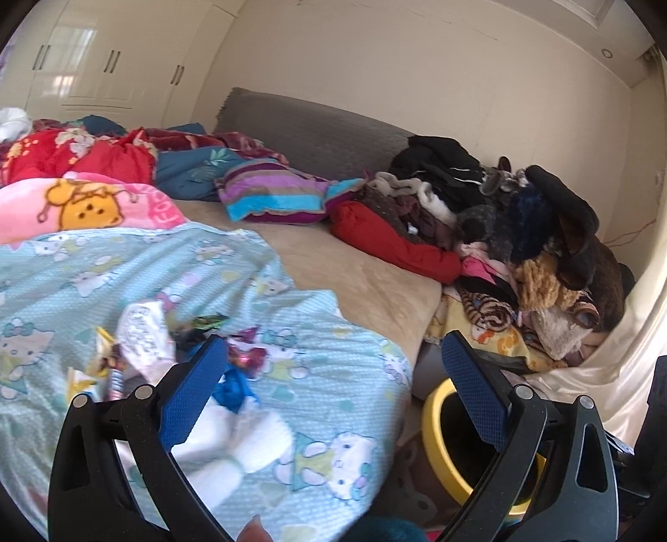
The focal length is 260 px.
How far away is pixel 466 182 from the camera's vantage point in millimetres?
958

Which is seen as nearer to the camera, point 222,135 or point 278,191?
point 278,191

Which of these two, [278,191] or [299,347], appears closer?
[299,347]

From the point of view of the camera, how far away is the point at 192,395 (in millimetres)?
74

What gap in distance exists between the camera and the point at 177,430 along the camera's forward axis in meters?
0.060

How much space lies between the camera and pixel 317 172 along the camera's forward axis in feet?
5.232

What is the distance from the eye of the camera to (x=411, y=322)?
0.584 metres

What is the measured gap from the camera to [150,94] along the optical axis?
166.2 centimetres

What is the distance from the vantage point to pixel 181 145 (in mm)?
1008

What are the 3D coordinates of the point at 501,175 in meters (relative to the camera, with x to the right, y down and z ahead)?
(0.692, -0.390, 0.868)

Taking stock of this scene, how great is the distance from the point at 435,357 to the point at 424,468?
0.659 meters

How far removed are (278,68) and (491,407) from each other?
257.5 centimetres

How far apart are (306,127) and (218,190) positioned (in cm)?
115.8

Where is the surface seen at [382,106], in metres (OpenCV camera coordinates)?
(0.347, -1.162, 1.578)

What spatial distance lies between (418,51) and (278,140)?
4.172 ft

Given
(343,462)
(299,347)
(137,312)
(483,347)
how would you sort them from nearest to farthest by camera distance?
(137,312)
(343,462)
(299,347)
(483,347)

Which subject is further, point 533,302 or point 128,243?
point 533,302

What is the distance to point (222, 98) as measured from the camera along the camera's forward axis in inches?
81.83

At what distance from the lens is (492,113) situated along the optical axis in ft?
4.222

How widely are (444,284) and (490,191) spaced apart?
44.5cm

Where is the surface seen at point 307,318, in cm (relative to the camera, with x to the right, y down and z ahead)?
(-4.0, 7.5, 40.8)

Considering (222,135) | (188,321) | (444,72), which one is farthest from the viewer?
(444,72)

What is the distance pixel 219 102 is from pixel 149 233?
2494 millimetres
